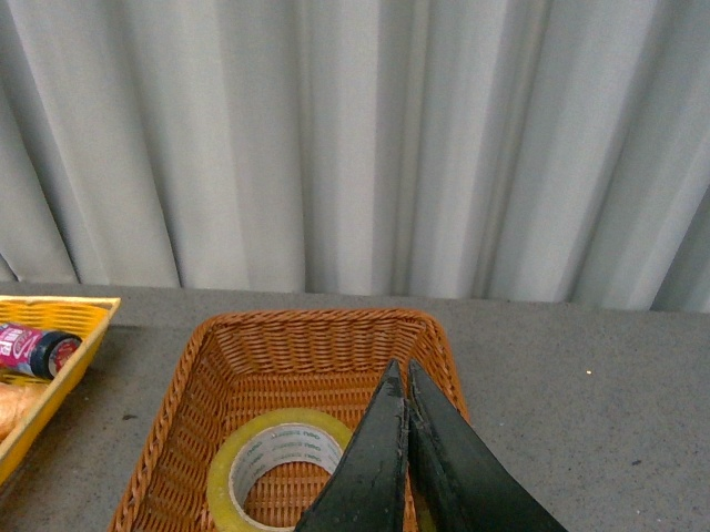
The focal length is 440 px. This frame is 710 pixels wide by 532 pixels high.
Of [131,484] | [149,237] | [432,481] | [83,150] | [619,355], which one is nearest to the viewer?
[432,481]

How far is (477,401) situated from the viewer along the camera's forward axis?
0.441 metres

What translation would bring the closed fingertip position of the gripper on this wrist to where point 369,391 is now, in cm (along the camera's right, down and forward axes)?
(0.6, 9.4, 32.8)

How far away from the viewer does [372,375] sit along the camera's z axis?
0.449 m

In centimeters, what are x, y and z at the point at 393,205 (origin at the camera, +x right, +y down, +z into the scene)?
(4.6, -8.0, 54.0)

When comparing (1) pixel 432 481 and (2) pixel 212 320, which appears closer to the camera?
(1) pixel 432 481

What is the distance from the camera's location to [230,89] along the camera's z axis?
42.9 centimetres

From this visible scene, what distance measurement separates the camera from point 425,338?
430 mm

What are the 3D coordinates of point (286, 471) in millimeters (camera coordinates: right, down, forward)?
(-56, 163, 357)

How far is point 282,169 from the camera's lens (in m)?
0.489

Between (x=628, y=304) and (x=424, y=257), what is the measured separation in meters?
0.281

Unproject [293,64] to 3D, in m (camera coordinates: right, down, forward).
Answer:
(-0.063, -0.208, 0.442)

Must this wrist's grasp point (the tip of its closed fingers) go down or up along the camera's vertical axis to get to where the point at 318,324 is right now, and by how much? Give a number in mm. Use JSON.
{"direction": "down", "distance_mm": 30}

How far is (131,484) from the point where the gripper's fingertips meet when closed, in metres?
0.277

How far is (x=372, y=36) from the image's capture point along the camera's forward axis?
41.5 cm

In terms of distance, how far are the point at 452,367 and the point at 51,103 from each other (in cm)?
46.7

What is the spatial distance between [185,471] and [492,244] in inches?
17.59

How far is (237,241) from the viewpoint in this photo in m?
0.551

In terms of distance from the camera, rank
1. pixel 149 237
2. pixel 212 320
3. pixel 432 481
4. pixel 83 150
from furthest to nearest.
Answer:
pixel 149 237 → pixel 83 150 → pixel 212 320 → pixel 432 481

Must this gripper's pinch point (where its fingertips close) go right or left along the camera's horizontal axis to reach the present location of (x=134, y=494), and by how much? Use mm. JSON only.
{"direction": "left", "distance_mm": 152}

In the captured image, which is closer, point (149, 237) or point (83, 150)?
point (83, 150)

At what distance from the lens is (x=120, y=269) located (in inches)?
22.78

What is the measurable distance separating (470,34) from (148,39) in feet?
1.056

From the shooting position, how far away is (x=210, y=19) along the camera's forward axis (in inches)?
15.71

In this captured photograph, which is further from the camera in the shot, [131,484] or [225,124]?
[225,124]

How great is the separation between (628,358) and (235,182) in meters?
0.487

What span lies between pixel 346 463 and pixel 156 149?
51.8 cm
